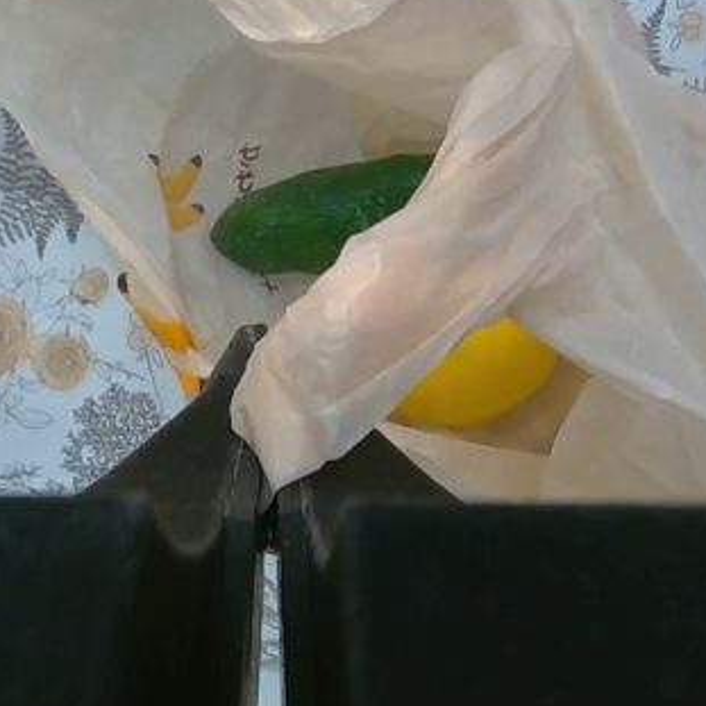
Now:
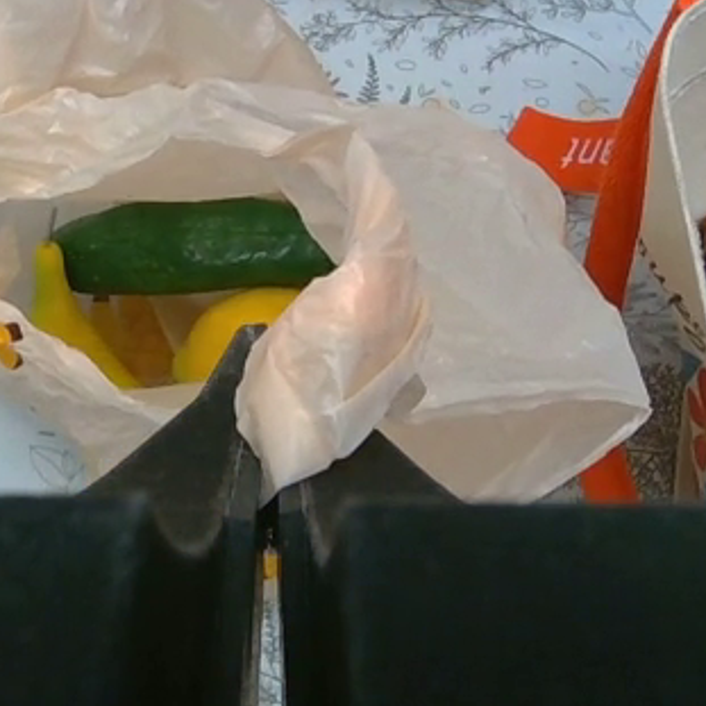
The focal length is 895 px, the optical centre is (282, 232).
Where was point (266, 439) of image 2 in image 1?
moved
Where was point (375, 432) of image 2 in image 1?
on the gripper
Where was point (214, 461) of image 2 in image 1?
on the gripper
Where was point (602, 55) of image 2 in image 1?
out of view
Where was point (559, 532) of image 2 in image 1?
on the gripper
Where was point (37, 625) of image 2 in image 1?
on the gripper
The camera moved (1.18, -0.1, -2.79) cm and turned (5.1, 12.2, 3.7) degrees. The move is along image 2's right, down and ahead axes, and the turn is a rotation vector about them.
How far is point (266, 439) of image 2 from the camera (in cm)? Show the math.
Same point in image 1: it moved, so can't triangulate
Depth by eye ≈ 9.5 cm
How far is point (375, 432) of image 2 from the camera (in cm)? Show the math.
Same point in image 1: it moves with the camera, so can't triangulate
Depth by eye ≈ 9.8 cm
